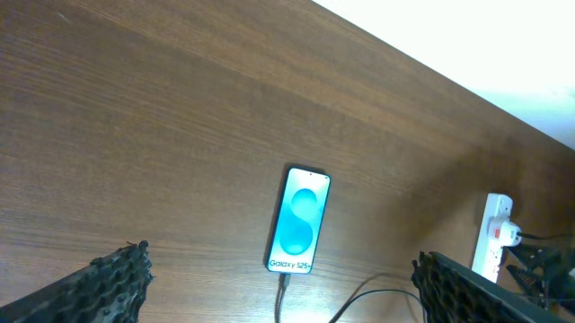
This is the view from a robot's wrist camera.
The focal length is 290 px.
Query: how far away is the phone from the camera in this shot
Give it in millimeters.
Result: Around 446 millimetres.
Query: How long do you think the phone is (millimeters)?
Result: Around 156 millimetres.
